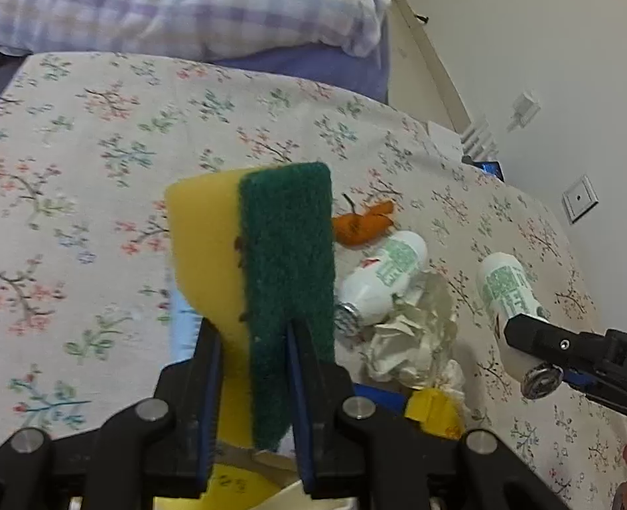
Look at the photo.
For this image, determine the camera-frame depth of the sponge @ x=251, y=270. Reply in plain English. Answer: The estimated depth of the sponge @ x=251, y=270 from the camera is 10.1 centimetres.
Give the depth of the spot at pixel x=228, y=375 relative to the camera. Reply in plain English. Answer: The spot at pixel x=228, y=375 is at a depth of 11.1 centimetres.
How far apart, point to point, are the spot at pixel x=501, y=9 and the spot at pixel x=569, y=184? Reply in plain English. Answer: The distance separating the spot at pixel x=501, y=9 and the spot at pixel x=569, y=184 is roughly 88.0 centimetres.
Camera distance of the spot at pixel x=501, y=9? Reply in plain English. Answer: The spot at pixel x=501, y=9 appears at a camera distance of 127.2 centimetres.
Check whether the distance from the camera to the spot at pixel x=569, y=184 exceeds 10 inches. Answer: Yes
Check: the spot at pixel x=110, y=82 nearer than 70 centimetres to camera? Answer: Yes
